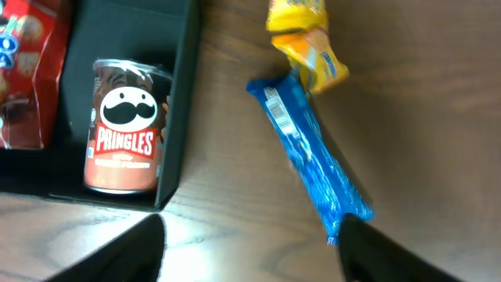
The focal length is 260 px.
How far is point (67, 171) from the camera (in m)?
0.251
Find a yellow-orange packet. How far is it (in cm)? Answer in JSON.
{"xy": [305, 46], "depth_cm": 24.2}
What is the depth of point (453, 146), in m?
0.304
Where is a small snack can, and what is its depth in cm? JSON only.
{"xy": [127, 128], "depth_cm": 19.3}
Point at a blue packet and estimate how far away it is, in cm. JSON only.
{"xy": [279, 92], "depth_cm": 23.8}
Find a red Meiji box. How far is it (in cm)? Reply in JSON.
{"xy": [34, 19], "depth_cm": 20.4}
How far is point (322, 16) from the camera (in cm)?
26.0
